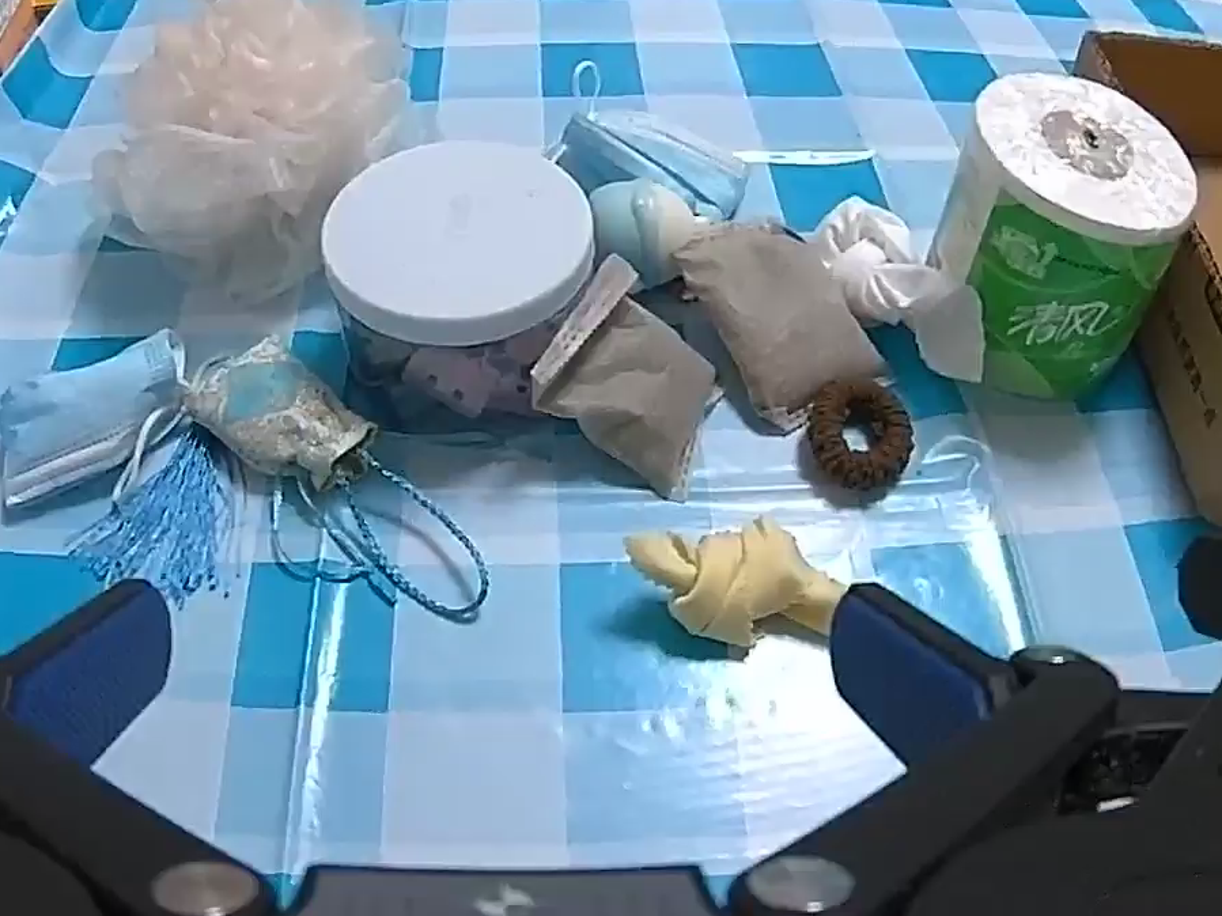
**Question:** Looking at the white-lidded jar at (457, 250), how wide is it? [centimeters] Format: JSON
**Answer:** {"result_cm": 9.3}

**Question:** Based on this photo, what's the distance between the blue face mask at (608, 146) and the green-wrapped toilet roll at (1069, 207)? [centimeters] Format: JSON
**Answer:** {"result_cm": 20.2}

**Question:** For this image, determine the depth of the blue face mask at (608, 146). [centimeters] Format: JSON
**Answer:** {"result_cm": 44.1}

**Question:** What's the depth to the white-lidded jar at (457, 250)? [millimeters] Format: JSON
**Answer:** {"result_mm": 348}

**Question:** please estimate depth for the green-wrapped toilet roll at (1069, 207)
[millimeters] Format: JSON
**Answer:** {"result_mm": 313}

